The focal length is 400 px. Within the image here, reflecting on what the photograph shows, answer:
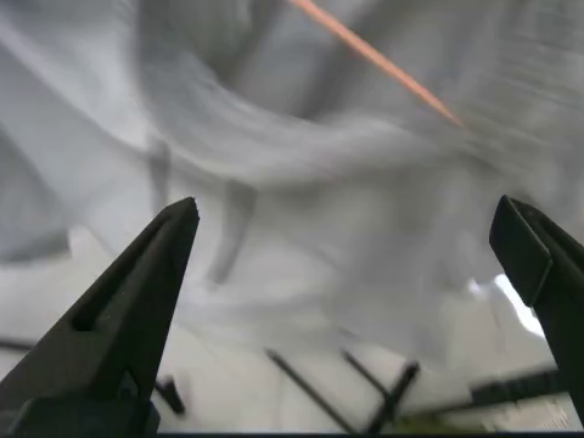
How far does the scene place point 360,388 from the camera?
1082 millimetres

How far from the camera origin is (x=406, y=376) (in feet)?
3.609

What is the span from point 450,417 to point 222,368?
584 millimetres

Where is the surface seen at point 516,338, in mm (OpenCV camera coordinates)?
(734, 392, 1246)

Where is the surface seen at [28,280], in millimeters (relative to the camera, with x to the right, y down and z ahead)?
(-690, 162, 1080)

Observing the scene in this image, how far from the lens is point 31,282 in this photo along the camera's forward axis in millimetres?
1079

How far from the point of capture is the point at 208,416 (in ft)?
3.239

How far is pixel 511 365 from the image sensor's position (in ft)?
3.926

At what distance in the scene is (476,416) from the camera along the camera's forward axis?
67.9 centimetres

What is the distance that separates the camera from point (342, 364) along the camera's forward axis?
1.105 meters

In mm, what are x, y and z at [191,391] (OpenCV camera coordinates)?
(-250, 433, 1011)

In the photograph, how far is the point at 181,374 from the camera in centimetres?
102.7

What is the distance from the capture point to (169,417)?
38.21 inches
